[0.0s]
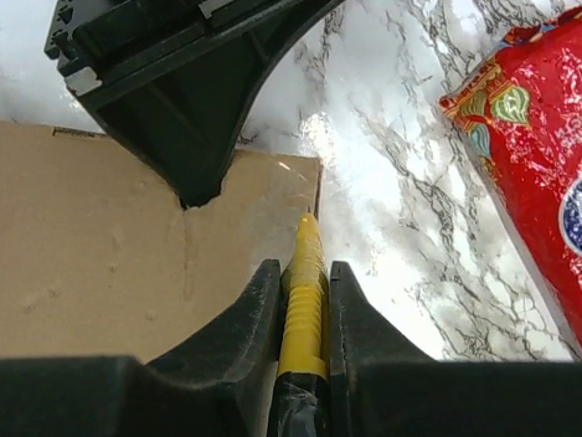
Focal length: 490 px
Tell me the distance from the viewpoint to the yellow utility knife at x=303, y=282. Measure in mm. 127 millimeters
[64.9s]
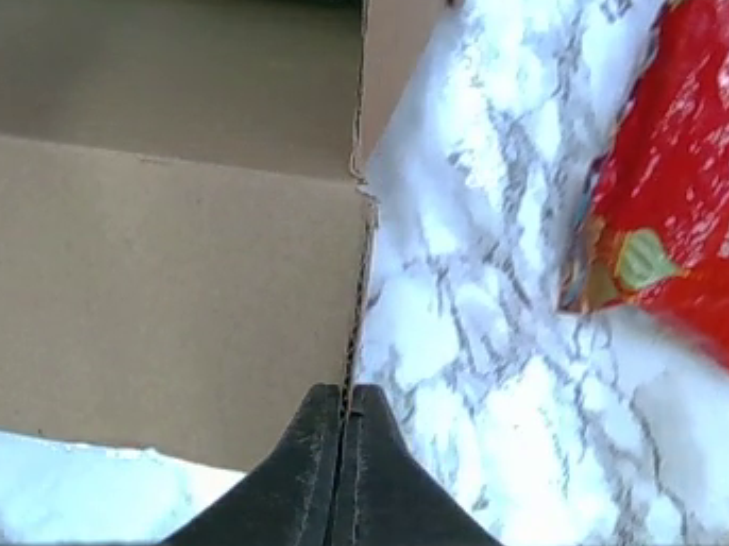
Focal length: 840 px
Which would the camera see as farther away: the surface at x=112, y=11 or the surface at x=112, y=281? The surface at x=112, y=11
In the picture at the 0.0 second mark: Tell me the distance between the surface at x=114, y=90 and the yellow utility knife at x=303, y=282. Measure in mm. 87 millimeters
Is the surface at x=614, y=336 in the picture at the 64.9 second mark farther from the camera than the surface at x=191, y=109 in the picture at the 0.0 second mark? Yes
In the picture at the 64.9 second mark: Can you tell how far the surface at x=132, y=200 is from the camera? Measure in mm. 164 millimeters
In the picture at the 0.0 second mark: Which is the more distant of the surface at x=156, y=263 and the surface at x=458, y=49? The surface at x=458, y=49
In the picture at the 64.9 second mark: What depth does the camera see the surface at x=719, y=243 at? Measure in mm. 281 millimeters
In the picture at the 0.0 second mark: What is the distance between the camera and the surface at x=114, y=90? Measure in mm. 157 millimeters
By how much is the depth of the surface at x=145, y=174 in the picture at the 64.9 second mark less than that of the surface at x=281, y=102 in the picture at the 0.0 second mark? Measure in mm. 113 millimeters
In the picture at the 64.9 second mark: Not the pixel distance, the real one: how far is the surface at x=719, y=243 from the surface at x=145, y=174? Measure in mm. 202 millimeters
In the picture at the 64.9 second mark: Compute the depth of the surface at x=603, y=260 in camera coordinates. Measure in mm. 295 millimeters
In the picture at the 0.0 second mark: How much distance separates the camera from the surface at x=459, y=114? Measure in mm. 257 millimeters
